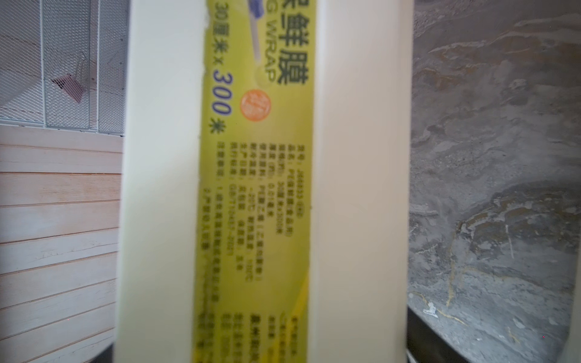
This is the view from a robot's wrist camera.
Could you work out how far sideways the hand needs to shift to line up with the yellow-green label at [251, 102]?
0.008 m to the left
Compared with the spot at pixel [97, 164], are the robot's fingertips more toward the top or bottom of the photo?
bottom
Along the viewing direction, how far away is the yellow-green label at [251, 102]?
0.056 m
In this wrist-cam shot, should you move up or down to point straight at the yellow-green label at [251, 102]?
up
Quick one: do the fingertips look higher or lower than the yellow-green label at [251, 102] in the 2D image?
lower
